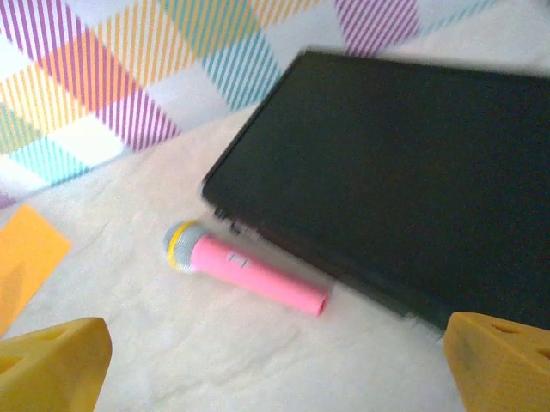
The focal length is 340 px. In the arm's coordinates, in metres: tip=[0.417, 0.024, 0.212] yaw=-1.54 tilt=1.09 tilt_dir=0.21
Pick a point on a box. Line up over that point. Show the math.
Box: at (403, 172)
Spot straight below the gripper: (367, 398)
Gap right in the image ~ 0.058 m
Gap up in the image ~ 0.135 m
Image right, in the arm's axes = (cos(yaw), sin(yaw)) = (cos(-1.54), sin(-1.54)) = (0.031, -1.000)
Image up, in the arm's axes = (-sin(yaw), cos(yaw)) = (1.000, 0.031)
Move = gap right * image right + gap up * image up = 0.058 * (0.031, -1.000) + 0.135 * (1.000, 0.031) = (0.137, -0.054) m
Goal = tip + move = (0.417, 0.024) + (0.137, -0.054) = (0.554, -0.030) m
Length of the move = sqrt(0.137**2 + (-0.054)**2) = 0.147 m
Lined up before the move (within 0.02 m)? 0.147 >= 0.02, so no
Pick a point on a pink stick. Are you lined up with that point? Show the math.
Pink stick: at (249, 269)
Spot straight below the gripper: (367, 398)
Gap right in the image ~ -0.083 m
Gap up in the image ~ 0.103 m
Image right, in the arm's axes = (cos(yaw), sin(yaw)) = (cos(-1.54), sin(-1.54)) = (0.031, -1.000)
Image up, in the arm's axes = (-sin(yaw), cos(yaw)) = (1.000, 0.031)
Move = gap right * image right + gap up * image up = -0.083 * (0.031, -1.000) + 0.103 * (1.000, 0.031) = (0.100, 0.086) m
Goal = tip + move = (0.417, 0.024) + (0.100, 0.086) = (0.517, 0.110) m
Length of the move = sqrt(0.100**2 + 0.086**2) = 0.132 m
Lined up (within 0.02 m)? 0.132 >= 0.02, so no
